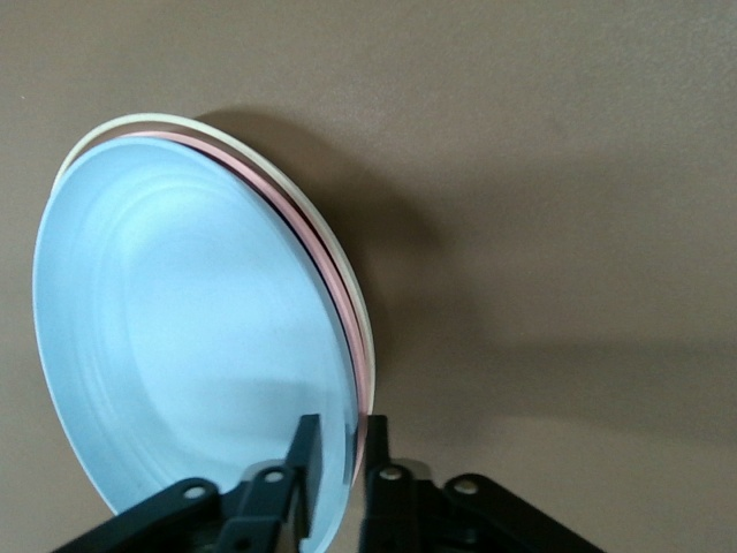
Does the beige plate seen at 303,204 appear closer to the camera than the spot at pixel 46,187 in this picture? Reply YES or NO.
Answer: YES
how far away is the beige plate seen at 303,204 from the spot at pixel 348,515
[centimetres] Just the number.
Answer: 14.8
Estimate the real-world distance between the spot at pixel 524,70 and the spot at pixel 97,427. [centimetres] Just the number.
Answer: 26.1
Tell me how far into the scene the spot at pixel 97,427 sits, measured from the camera. [centimetres] Just the number.
Answer: 23.6
Estimate depth: the spot at pixel 348,515. [centimetres] Just the number.
Answer: 21.1
Can you tell if the spot at pixel 287,325 is more than 8.2 centimeters away from the camera? Reply YES or NO.
Answer: YES
Guess how far the spot at pixel 195,491 is from the lens. [centimetres] Just the number.
Answer: 10.9
Find how much deeper the spot at pixel 25,398 is than the spot at pixel 524,70 in this image. [centimetres] Just the number.
Answer: 19.3
